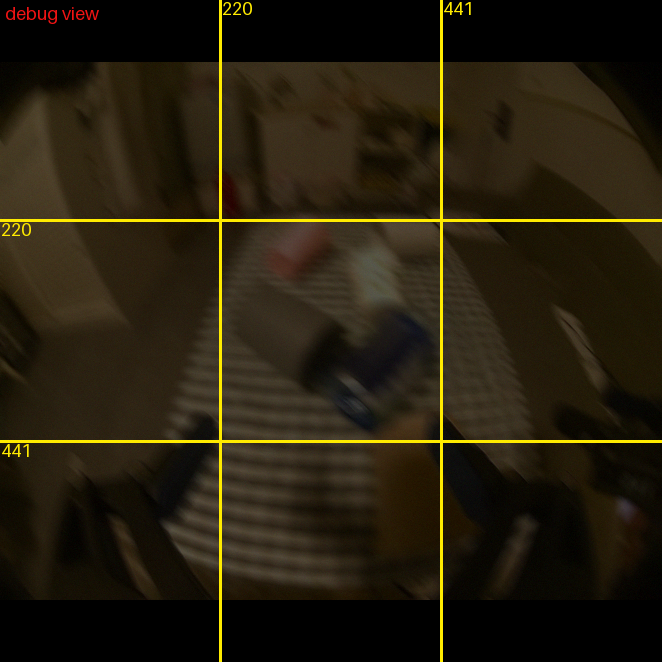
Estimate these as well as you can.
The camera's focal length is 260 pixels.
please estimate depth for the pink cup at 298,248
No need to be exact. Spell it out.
three hundred twenty-eight millimetres
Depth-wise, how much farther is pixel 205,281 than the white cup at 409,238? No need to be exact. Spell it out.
eight hundred thirty-eight millimetres
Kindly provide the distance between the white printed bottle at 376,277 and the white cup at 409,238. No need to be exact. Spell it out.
one hundred thirty-five millimetres
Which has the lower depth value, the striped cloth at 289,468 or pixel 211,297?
the striped cloth at 289,468
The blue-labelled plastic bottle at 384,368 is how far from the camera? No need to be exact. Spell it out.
one hundred eighty-nine millimetres
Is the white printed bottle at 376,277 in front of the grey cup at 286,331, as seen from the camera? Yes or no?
no
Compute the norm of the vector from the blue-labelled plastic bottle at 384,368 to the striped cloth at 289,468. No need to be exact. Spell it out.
one hundred seventeen millimetres
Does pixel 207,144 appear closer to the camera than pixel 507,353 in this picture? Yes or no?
no
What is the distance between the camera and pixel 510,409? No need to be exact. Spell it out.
two hundred twenty millimetres
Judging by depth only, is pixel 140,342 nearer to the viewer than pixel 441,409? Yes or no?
no
